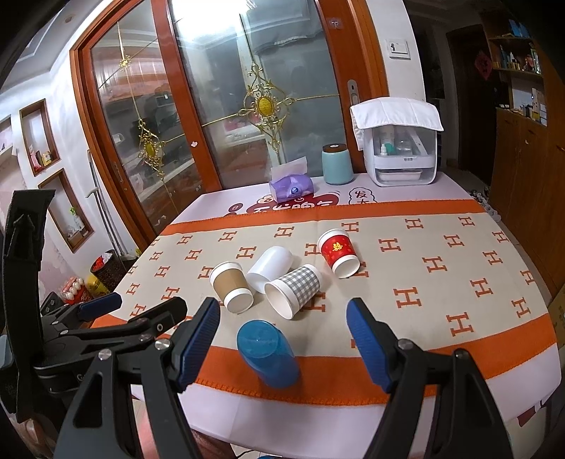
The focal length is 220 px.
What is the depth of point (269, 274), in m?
0.39
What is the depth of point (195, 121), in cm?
77.7
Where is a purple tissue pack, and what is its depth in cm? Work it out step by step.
Location: (297, 185)
Edge pixels: (271, 193), (311, 181)
Apparent size = √((311 - 271)² + (193 - 181)²) = 42 px
Real size ≈ 14.1 cm
Distance = focal length × real size / apparent size = 220 × 14.1 / 42 = 73.9 cm
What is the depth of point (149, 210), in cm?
125.0
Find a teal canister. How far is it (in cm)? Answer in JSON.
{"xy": [336, 160], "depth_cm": 68.5}
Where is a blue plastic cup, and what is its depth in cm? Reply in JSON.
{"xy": [265, 349], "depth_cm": 21.7}
